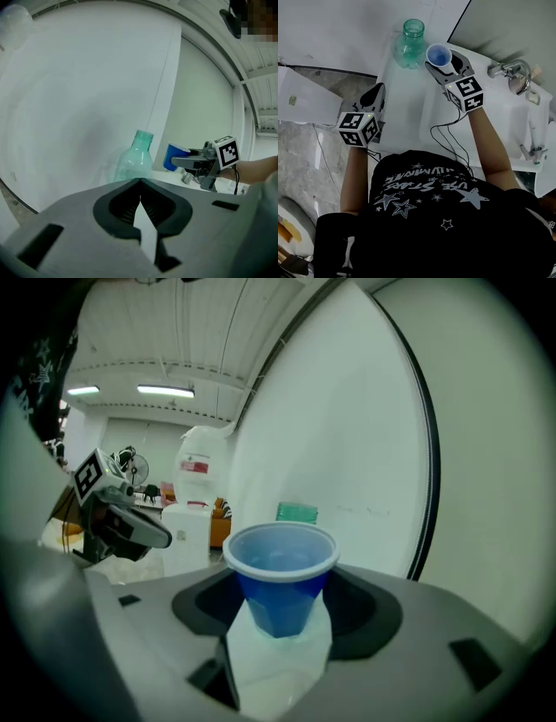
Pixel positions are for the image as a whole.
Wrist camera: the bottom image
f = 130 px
need distance the cup near 281,576 to the point at 344,525
22.4 cm or so.

How much farther than the cup near 281,576 is the point at 274,519 from the camera?
I'd say 48.9 cm.

Would the point at 246,395 be more than 100 cm from the camera in this shot? (Y/N)
Y.

Could you check if the point at 283,552 is closer to the camera than 20 cm? (Y/N)
Y.

Relative to the point at 344,525, how far back does the point at 186,492 sit?
That's about 41.3 cm.

What is the depth value of the point at 394,492?
Close to 16.8 cm.

